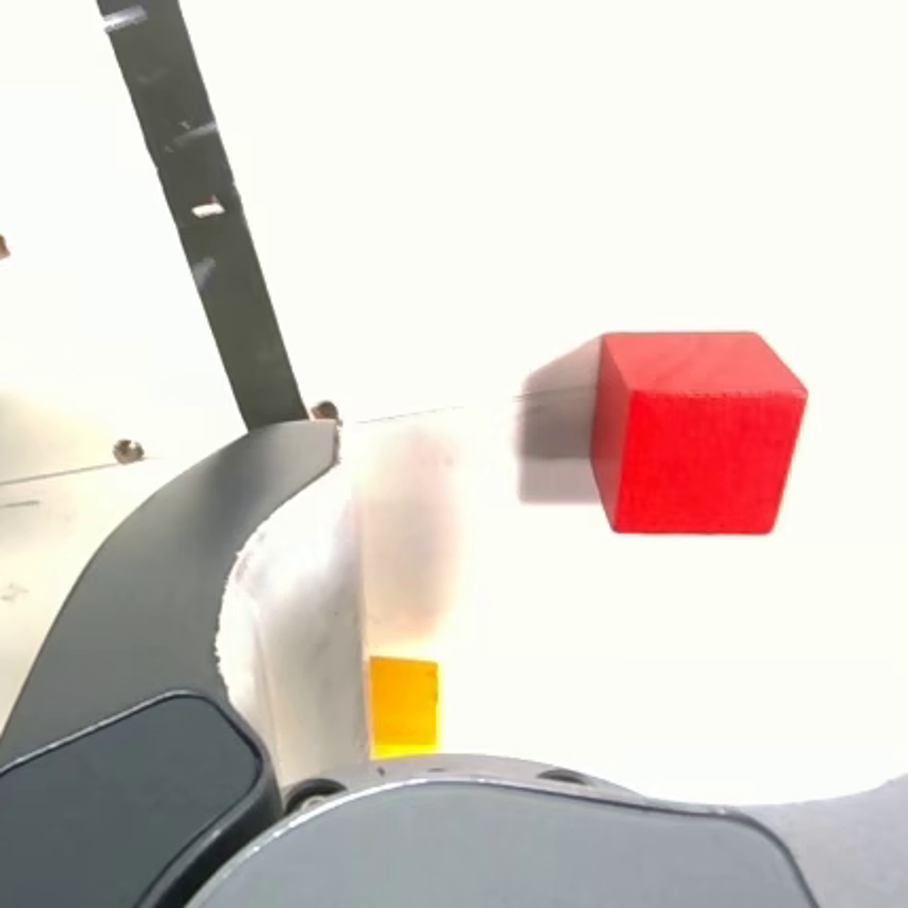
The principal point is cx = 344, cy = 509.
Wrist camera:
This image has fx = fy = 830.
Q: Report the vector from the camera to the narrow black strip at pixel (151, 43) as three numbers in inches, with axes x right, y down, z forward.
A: (-1.9, -4.5, 7.8)
